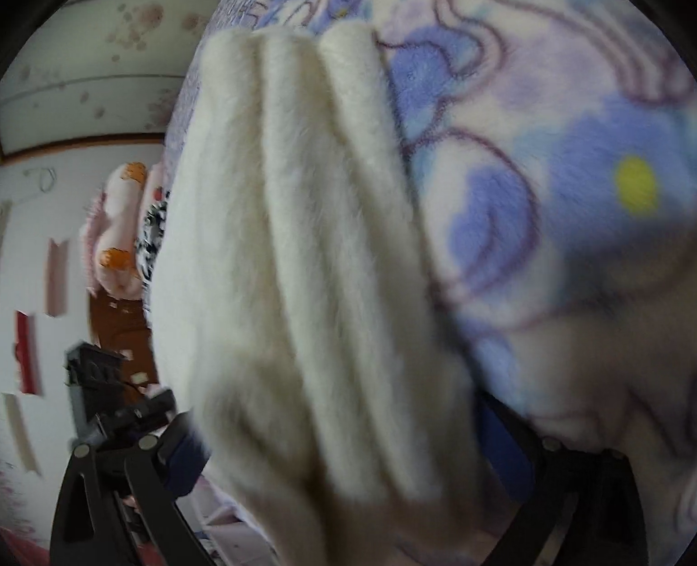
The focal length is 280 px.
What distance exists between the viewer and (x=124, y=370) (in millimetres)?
1160

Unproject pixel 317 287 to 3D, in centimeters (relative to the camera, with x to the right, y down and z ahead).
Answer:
(-0.9, 0.1, 7.7)

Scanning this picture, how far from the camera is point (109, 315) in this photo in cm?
119.2

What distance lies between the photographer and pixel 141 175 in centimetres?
108.8

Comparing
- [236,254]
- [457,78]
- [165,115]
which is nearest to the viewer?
[457,78]

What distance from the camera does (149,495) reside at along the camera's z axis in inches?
1.56

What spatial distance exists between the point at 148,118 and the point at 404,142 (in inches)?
103.00

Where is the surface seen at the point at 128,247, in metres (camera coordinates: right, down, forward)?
(-1.009, -0.184, 0.980)

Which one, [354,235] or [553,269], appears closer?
[553,269]

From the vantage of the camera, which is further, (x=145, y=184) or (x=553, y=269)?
(x=145, y=184)

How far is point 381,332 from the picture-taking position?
72mm

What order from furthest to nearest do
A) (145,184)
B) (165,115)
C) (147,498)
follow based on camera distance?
(165,115), (145,184), (147,498)

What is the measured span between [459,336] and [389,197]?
4.7 centimetres

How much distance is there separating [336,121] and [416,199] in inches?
1.65

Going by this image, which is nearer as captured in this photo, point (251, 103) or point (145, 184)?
point (251, 103)

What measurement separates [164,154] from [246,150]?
1639 mm

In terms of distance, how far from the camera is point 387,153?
0.262 ft

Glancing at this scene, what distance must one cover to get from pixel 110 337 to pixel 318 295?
1.784 m

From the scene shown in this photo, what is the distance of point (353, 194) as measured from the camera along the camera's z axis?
3.13 inches

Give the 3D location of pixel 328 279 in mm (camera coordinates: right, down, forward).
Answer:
(-6, -1, 78)

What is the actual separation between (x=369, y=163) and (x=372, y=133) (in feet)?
0.039

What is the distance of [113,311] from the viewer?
1.216 meters

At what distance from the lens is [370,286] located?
73mm
